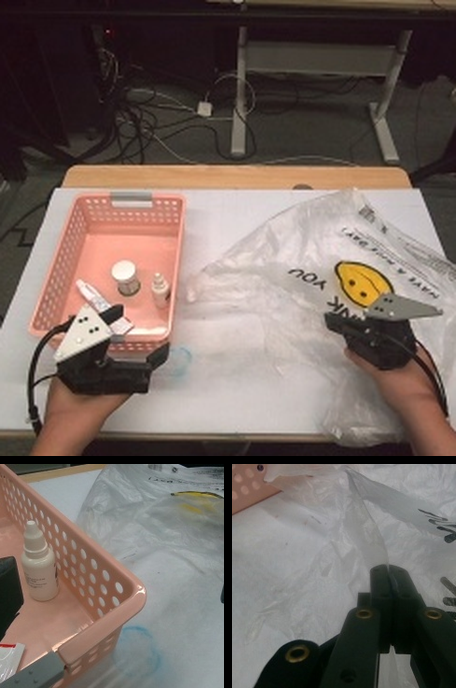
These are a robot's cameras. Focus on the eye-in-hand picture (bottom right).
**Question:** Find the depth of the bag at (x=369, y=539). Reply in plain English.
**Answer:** Maybe 194 millimeters.

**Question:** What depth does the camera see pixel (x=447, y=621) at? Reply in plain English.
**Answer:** 64 millimeters.

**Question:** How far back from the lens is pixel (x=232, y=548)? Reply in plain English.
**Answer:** That's 231 millimeters.

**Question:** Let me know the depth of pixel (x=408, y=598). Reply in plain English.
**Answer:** That's 75 millimeters.

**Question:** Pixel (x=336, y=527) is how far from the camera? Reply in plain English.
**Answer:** Close to 221 millimeters.

